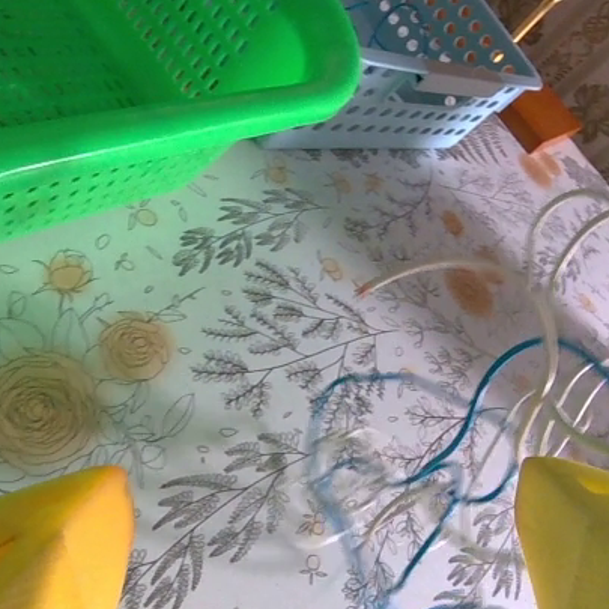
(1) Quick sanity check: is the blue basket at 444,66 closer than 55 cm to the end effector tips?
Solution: Yes
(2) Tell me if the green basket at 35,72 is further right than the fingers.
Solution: No
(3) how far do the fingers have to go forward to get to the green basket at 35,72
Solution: Looking down the gripper's axis, the fingertips are behind the green basket at 35,72 by 20.8 cm.
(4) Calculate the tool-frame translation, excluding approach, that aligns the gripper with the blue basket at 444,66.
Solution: The sideways and vertical offset from the gripper's axis to the blue basket at 444,66 is 6.8 cm to the right and 3.6 cm up.
